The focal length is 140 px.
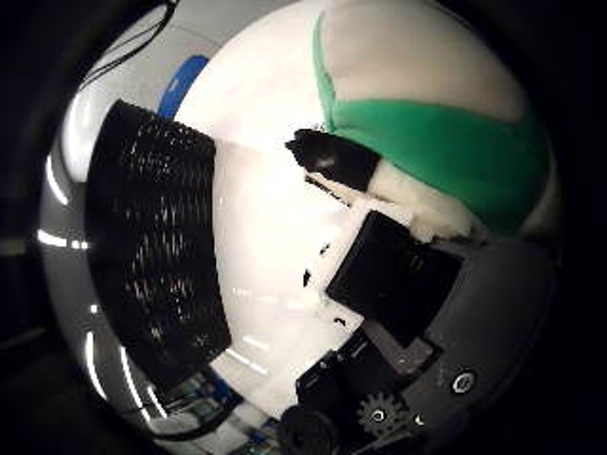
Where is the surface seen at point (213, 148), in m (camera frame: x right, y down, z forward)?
(-0.106, -0.091, 0.142)

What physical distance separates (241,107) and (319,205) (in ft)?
0.488

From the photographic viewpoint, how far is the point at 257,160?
0.113 m

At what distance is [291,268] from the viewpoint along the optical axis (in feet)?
0.332

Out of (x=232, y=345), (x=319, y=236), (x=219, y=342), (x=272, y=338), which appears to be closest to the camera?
(x=319, y=236)

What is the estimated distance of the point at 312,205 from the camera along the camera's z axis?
0.299 feet

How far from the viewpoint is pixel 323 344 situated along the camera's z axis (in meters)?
0.091

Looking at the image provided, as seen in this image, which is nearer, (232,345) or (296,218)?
(296,218)

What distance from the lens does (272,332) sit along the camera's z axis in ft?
0.381

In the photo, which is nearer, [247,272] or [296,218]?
[296,218]

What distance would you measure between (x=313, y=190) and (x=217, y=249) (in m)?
0.132

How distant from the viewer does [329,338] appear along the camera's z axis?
89mm

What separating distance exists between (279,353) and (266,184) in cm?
16.7

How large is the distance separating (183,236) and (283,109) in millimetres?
152

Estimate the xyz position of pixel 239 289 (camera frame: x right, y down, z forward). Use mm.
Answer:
(-64, 68, 133)

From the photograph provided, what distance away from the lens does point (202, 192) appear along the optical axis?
13.5 centimetres

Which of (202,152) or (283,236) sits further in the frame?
(202,152)

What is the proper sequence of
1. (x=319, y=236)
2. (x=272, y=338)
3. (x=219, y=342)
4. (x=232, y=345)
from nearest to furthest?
(x=319, y=236)
(x=272, y=338)
(x=219, y=342)
(x=232, y=345)

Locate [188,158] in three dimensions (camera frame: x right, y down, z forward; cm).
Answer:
(-11.8, -6.9, 11.6)

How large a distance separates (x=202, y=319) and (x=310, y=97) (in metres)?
0.247

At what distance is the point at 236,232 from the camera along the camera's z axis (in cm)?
12.9

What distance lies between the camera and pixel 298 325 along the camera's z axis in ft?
0.331

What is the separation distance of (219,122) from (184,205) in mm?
121
